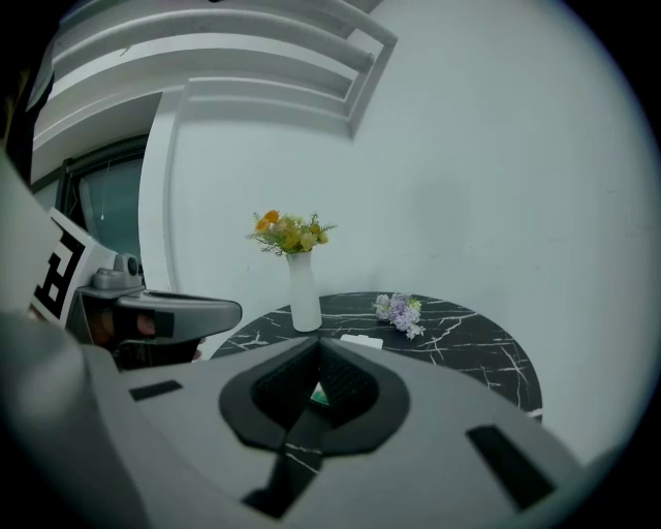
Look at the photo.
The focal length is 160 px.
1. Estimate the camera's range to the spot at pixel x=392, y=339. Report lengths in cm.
35.6 centimetres
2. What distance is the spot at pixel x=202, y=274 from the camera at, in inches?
20.1 inches
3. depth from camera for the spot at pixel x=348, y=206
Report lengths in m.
0.806 metres
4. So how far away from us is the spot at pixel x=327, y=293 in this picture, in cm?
77.0 centimetres
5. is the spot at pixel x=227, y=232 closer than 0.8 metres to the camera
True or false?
True
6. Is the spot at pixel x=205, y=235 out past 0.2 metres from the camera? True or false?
True
